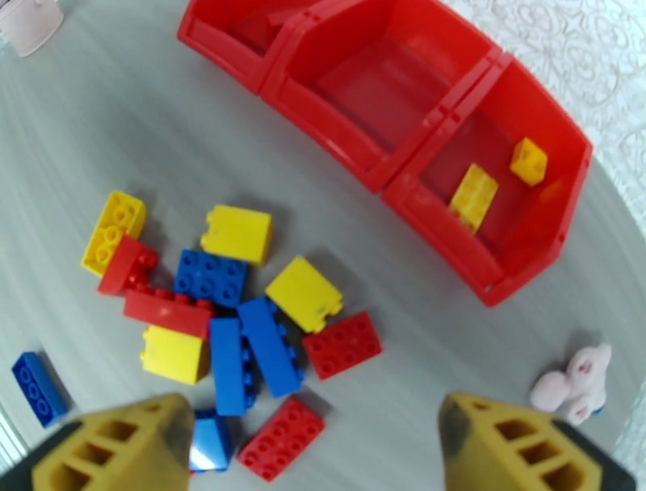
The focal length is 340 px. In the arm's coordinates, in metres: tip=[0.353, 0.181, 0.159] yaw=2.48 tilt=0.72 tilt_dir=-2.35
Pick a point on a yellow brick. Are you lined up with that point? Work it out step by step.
Yellow brick: at (299, 290)
Going straight down, the gripper lands at: (303, 369)
Error right in the image ≈ -0.003 m
Error up in the image ≈ 0.051 m
Image right, in the arm's axes = (cos(yaw), sin(yaw)) = (cos(2.48), sin(2.48)) = (-0.789, 0.614)
Image up, in the arm's axes = (-sin(yaw), cos(yaw)) = (-0.614, -0.789)
Move = error right × image right + error up × image up = -0.003 × (-0.789, 0.614) + 0.051 × (-0.614, -0.789) = (-0.029, -0.042) m
New position = tip + move = (0.353, 0.181) + (-0.029, -0.042) = (0.324, 0.139) m
Distance to move = √((-0.029)² + (-0.042)²) = 0.051 m
Lined up (within 0.02 m)? 0.051 ≥ 0.02, so no
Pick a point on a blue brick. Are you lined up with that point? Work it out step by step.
Blue brick: at (274, 357)
Going straight down, the gripper lands at: (303, 369)
Error right in the image ≈ -0.018 m
Error up in the image ≈ 0.009 m
Image right, in the arm's axes = (cos(yaw), sin(yaw)) = (cos(2.48), sin(2.48)) = (-0.789, 0.614)
Image up, in the arm's axes = (-sin(yaw), cos(yaw)) = (-0.614, -0.789)
Move = error right × image right + error up × image up = -0.018 × (-0.789, 0.614) + 0.009 × (-0.614, -0.789) = (0.009, -0.018) m
New position = tip + move = (0.353, 0.181) + (0.009, -0.018) = (0.362, 0.163) m
Distance to move = √(0.009² + (-0.018)²) = 0.02012 m
Lined up (within 0.02 m)? 0.02012 ≥ 0.02, so no
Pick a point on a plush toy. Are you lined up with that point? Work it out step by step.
Plush toy: at (580, 388)
Going straight down, the gripper lands at: (303, 369)
Error right in the image ≈ 0.250 m
Error up in the image ≈ -0.050 m
Image right, in the arm's axes = (cos(yaw), sin(yaw)) = (cos(2.48), sin(2.48)) = (-0.789, 0.614)
Image up, in the arm's axes = (-sin(yaw), cos(yaw)) = (-0.614, -0.789)
Move = error right × image right + error up × image up = 0.250 × (-0.789, 0.614) + (-0.050) × (-0.614, -0.789) = (-0.167, 0.193) m
New position = tip + move = (0.353, 0.181) + (-0.167, 0.193) = (0.186, 0.374) m
Distance to move = √((-0.167)² + 0.193²) = 0.255 m
Lined up (within 0.02 m)? 0.255 ≥ 0.02, so no
